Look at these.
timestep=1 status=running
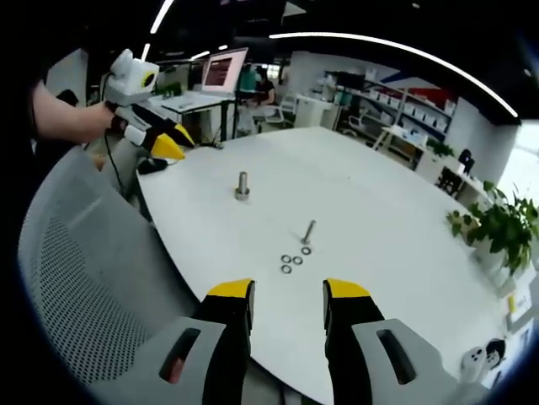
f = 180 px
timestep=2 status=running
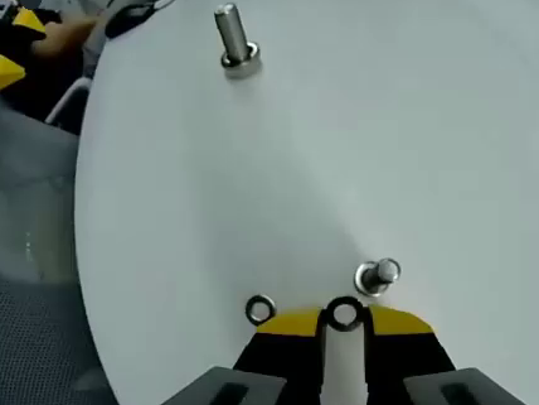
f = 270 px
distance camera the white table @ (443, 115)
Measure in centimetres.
About 16.0 centimeters.
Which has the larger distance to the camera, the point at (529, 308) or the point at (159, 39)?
That's the point at (159, 39).
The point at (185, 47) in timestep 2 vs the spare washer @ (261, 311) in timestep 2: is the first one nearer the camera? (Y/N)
N.
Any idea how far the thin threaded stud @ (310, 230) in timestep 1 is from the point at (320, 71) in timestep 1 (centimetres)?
They're about 595.0 centimeters apart.
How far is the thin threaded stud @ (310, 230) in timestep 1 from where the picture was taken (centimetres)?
Roughly 32.4 centimeters from the viewpoint.
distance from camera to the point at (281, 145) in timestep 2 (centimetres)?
It's about 18.2 centimeters away.
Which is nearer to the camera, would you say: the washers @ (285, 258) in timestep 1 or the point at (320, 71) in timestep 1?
Going with the washers @ (285, 258) in timestep 1.
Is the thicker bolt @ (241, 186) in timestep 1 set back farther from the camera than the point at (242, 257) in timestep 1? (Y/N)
Y.
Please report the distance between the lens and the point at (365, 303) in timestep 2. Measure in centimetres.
Around 13.4 centimeters.
